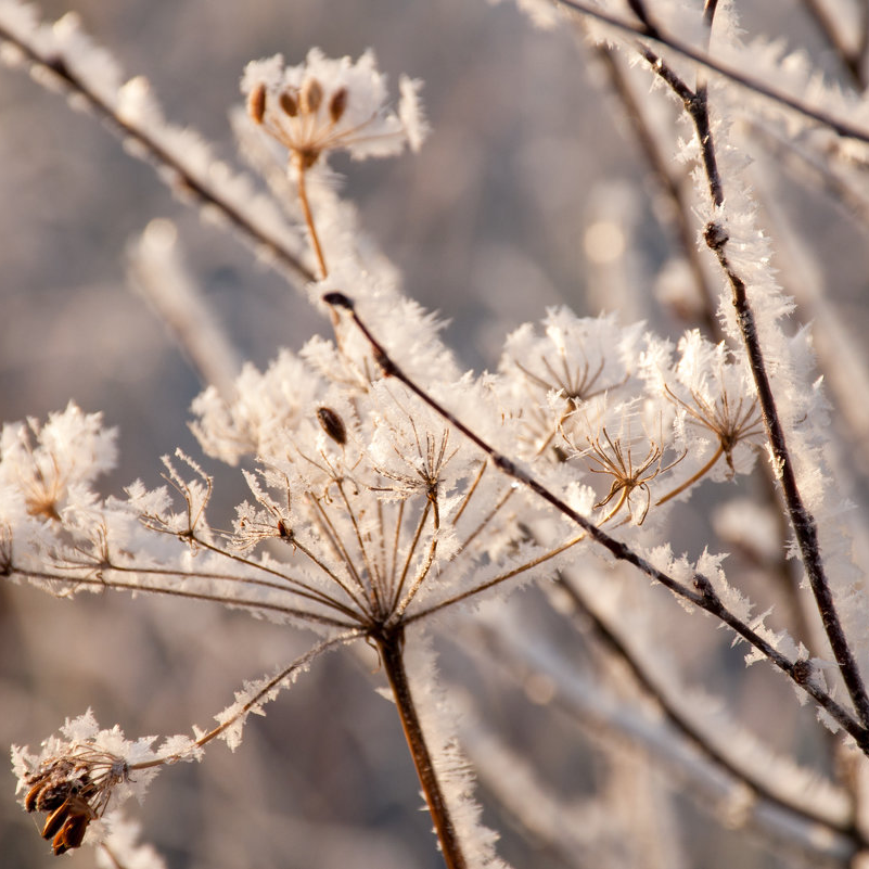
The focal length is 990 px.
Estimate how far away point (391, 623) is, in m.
0.153
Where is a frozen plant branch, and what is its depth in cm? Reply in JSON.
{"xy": [609, 542], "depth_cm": 12.9}
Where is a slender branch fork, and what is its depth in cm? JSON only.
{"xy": [791, 490], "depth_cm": 12.4}
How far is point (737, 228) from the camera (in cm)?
12.0
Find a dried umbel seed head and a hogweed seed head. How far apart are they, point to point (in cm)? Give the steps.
Dried umbel seed head: pixel (73, 795), depth: about 13.8 cm
Hogweed seed head: pixel (331, 109), depth: about 16.1 cm
Offset across the image: about 10.8 cm
Depth offset = 16.1 - 13.8 = 2.3 cm
Straight-line distance = sqrt(offset across the image^2 + depth offset^2) = sqrt(10.8^2 + 2.3^2) = 11.0 cm
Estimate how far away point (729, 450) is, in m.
0.145
